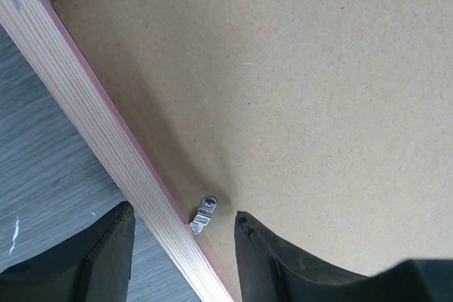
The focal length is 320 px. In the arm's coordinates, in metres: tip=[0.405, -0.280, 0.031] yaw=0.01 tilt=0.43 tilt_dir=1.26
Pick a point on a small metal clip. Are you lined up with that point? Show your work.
Small metal clip: pixel (208, 204)
Spot straight below the gripper: (182, 200)
Gap right in the image ~ 0.014 m
Gap up in the image ~ -0.004 m
Image right, in the arm's axes = (cos(yaw), sin(yaw)) = (cos(0.01), sin(0.01)) = (1.000, 0.010)
Image up, in the arm's axes = (-sin(yaw), cos(yaw)) = (-0.010, 1.000)
Move = gap right * image right + gap up * image up = 0.014 * (1.000, 0.010) + (-0.004) * (-0.010, 1.000) = (0.014, -0.004) m
Target = tip + move = (0.405, -0.280) + (0.014, -0.004) = (0.419, -0.284) m
Length of the move = sqrt(0.014**2 + (-0.004)**2) = 0.015 m
Lined up (within 0.02 m)? 0.015 < 0.02, so yes
